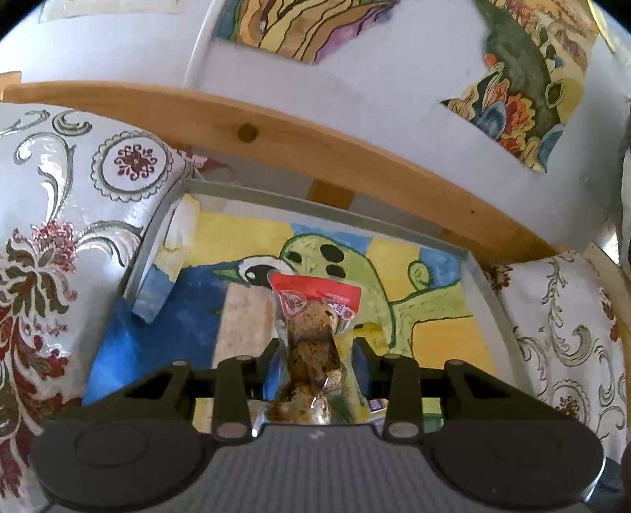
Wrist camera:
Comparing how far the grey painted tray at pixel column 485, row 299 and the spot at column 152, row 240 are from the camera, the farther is the grey painted tray at pixel column 485, row 299.
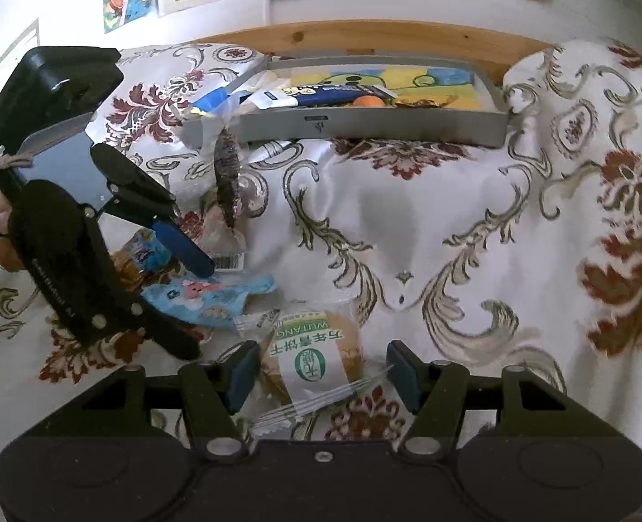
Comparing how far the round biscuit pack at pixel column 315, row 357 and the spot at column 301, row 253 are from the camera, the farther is the spot at column 301, row 253.
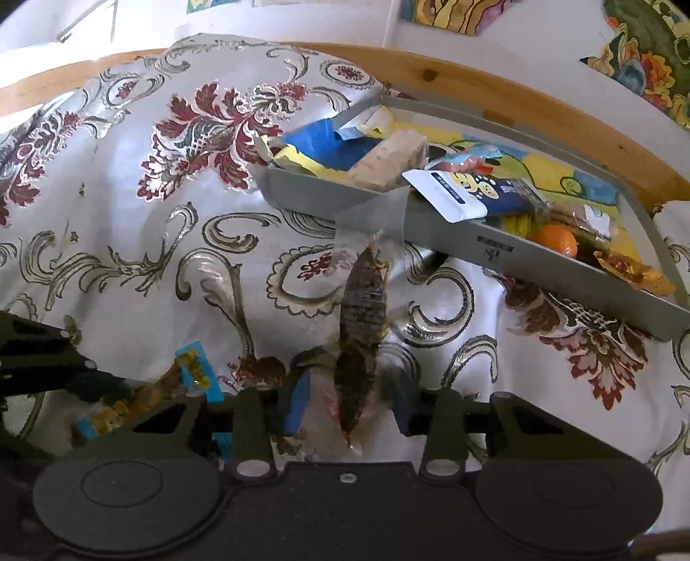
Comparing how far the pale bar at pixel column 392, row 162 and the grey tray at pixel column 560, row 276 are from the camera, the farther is the pale bar.
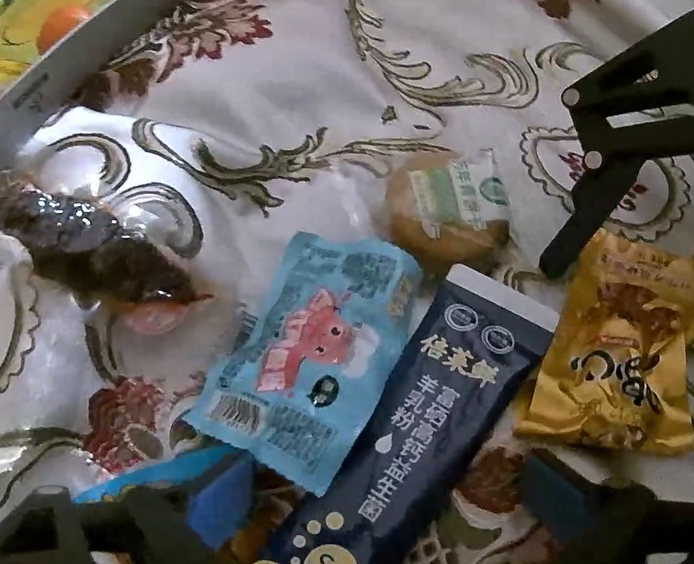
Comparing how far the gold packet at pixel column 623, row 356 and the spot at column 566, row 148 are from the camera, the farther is the spot at column 566, row 148.
